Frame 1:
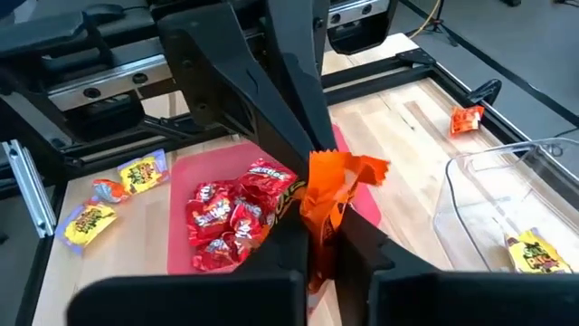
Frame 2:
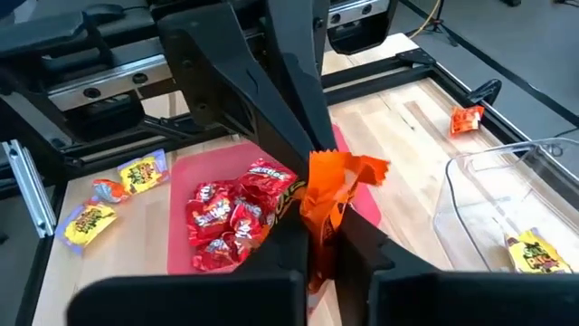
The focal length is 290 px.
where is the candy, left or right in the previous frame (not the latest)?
left

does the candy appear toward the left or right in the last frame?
left

